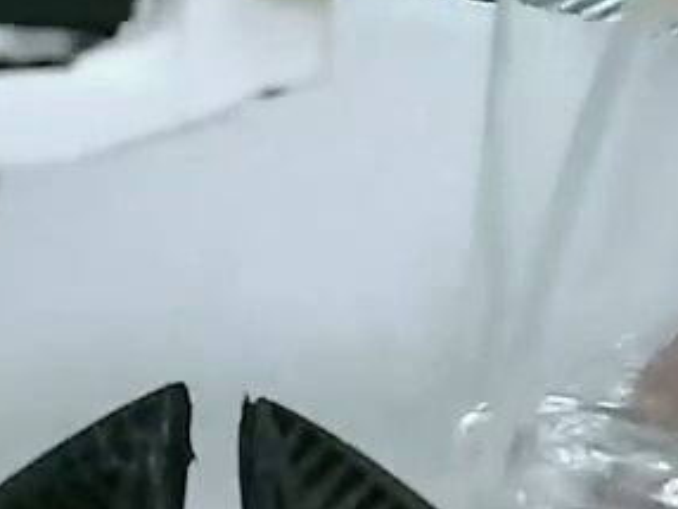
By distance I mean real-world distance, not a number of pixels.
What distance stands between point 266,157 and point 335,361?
0.162 meters

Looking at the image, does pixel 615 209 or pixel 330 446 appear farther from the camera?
pixel 615 209

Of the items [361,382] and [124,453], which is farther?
[361,382]

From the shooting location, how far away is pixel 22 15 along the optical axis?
0.061m

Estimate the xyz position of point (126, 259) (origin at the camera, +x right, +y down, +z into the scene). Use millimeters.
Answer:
(-86, 2, 429)

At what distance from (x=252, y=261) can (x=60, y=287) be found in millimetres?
77

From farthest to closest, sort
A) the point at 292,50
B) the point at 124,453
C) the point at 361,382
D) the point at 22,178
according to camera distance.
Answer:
the point at 22,178 > the point at 361,382 > the point at 124,453 > the point at 292,50

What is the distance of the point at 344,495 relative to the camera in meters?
0.114

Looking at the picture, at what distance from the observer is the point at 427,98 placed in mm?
527

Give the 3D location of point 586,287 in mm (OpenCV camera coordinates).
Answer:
(86, 11, 378)

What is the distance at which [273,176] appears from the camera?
1.559ft

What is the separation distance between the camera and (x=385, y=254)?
0.410 meters

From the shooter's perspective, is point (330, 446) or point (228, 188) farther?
point (228, 188)

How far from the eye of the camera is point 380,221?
43.2 centimetres

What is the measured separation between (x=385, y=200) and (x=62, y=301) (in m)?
0.138

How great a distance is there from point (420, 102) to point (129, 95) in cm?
46.6

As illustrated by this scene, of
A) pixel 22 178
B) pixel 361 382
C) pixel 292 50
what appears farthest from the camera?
pixel 22 178

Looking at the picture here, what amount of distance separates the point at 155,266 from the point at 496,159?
15.4cm

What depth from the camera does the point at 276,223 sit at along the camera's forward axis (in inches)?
17.29

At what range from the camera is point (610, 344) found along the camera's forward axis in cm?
35.0

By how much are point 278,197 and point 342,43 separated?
17.4 cm

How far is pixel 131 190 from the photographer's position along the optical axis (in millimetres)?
481

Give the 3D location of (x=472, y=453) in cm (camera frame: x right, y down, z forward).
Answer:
(3.9, 5.8, 31.3)
